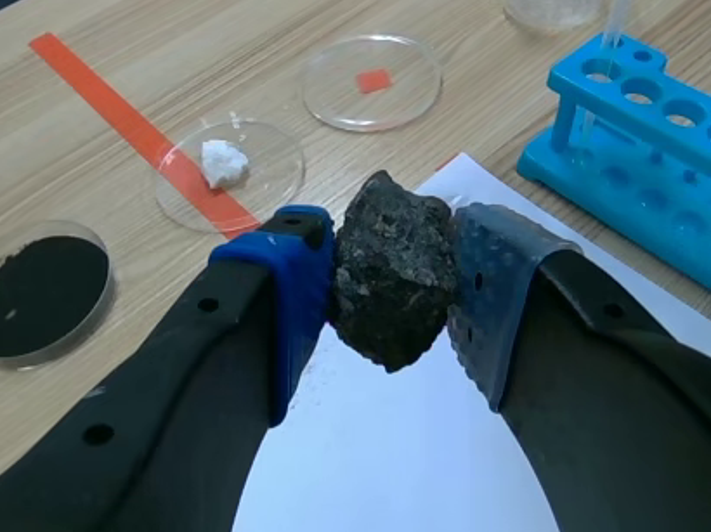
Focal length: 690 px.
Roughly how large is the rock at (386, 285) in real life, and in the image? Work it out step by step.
True span: about 3.7 cm
Endpoints: (355, 348), (430, 198)
Span in pixels = sqrt((430 - 355)^2 + (348 - 198)^2) = 168 px
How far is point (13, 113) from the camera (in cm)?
48.3
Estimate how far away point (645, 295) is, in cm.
33.6
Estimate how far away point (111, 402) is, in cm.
8.1
